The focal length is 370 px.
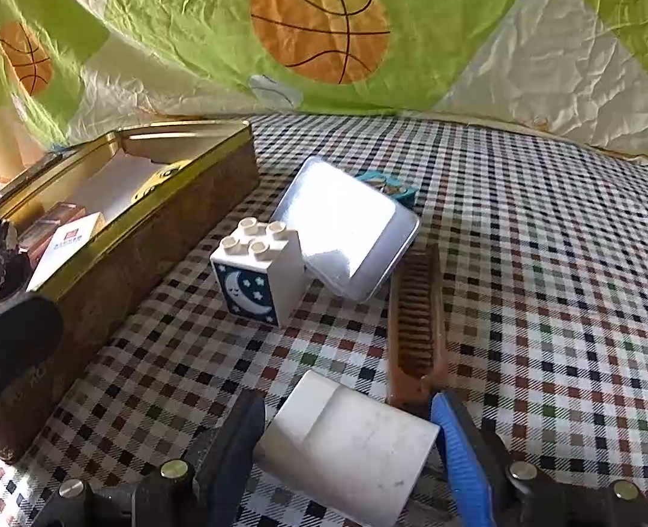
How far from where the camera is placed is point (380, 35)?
0.338 m

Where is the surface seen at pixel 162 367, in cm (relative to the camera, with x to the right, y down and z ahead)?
(-7.7, 4.7, 15.9)

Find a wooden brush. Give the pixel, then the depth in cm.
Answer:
(416,321), 15.6 cm

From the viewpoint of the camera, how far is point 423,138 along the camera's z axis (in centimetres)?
35.7

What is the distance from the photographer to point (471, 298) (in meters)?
0.181

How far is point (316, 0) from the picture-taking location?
12.84 inches

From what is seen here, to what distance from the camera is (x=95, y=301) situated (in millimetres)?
165

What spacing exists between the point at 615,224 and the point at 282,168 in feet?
0.963

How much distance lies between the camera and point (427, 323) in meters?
0.155

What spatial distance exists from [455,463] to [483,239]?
0.167 meters

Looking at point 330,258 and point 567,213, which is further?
point 567,213

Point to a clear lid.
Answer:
[348,236]

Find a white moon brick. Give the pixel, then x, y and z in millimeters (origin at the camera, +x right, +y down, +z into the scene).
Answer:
(257,279), at (-29, 7, 158)

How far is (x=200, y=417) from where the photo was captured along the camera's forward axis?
0.138 meters

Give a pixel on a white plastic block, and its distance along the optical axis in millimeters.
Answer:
[348, 456], 92 millimeters

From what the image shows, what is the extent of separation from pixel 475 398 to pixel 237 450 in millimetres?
99

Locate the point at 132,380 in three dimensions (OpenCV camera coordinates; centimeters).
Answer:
(-9.2, 5.3, 15.3)

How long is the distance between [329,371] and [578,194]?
27.7 centimetres

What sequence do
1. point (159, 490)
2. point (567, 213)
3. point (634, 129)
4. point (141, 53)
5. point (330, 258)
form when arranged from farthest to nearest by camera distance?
point (141, 53), point (634, 129), point (567, 213), point (330, 258), point (159, 490)

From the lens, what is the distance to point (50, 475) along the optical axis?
110mm

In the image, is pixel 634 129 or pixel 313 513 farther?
pixel 634 129
